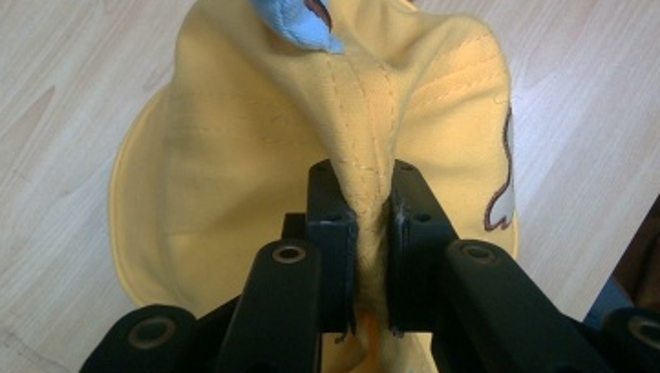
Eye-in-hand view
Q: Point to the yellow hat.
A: <249, 187>
